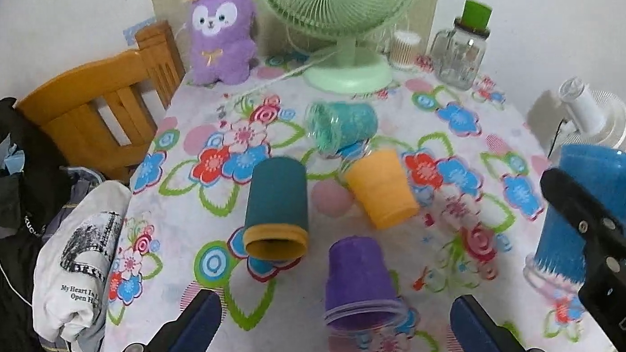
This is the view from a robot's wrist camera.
orange cup (x, y): 381,187
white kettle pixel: no white kettle in view
the purple cup distance from viewpoint (cm): 22
pixel of the light teal cup: 342,123
